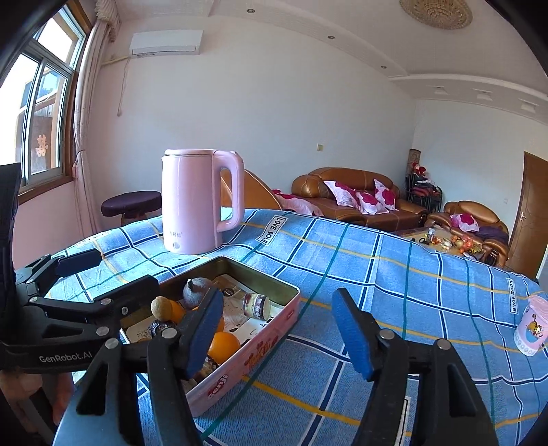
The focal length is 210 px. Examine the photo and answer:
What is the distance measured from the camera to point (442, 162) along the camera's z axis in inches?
117.88

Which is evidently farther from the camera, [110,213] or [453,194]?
[453,194]

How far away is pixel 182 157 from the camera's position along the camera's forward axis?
1.159 feet

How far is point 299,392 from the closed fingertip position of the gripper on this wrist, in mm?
127

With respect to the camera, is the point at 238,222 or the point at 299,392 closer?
the point at 299,392

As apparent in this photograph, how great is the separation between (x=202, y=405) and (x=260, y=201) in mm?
1117

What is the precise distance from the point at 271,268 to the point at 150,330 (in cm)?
23.5

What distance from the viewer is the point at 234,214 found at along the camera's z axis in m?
0.425

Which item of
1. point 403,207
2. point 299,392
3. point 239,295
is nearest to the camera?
point 299,392

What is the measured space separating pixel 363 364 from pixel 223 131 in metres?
2.416

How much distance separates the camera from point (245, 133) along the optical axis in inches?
85.78

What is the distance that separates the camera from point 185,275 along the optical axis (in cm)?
27.4

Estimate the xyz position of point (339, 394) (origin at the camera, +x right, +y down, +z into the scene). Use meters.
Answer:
(0.064, 0.160, 0.162)

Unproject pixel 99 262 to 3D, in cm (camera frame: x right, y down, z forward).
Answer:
(-19.3, 2.9, 16.8)

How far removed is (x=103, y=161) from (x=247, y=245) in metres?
2.215

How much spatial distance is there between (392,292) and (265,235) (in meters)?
0.297

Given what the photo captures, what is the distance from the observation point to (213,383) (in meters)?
0.139

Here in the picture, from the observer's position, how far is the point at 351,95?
8.418ft

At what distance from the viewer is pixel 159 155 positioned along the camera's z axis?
1846 millimetres

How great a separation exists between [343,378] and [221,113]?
7.988 ft

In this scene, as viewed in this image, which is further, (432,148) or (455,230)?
(432,148)

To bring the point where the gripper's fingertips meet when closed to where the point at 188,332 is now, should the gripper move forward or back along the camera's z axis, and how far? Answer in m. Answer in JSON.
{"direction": "back", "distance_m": 0.059}

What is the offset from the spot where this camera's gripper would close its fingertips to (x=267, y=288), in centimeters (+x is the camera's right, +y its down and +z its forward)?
(-1.4, 3.9, 16.9)

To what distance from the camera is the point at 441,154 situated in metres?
2.989

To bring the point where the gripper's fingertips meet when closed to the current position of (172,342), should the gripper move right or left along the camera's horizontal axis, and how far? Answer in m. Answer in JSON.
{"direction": "left", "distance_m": 0.039}

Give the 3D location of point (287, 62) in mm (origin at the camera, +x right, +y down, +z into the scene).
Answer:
(137, -2219, 2012)

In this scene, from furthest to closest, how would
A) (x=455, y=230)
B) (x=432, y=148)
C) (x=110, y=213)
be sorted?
(x=432, y=148) → (x=455, y=230) → (x=110, y=213)
